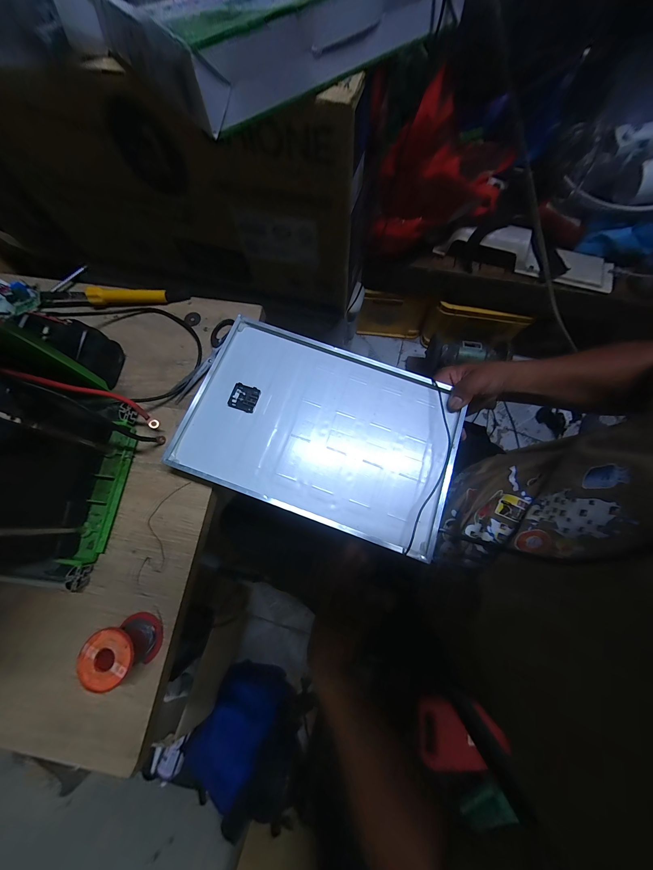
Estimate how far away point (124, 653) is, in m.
0.280
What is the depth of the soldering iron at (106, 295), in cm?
46.1
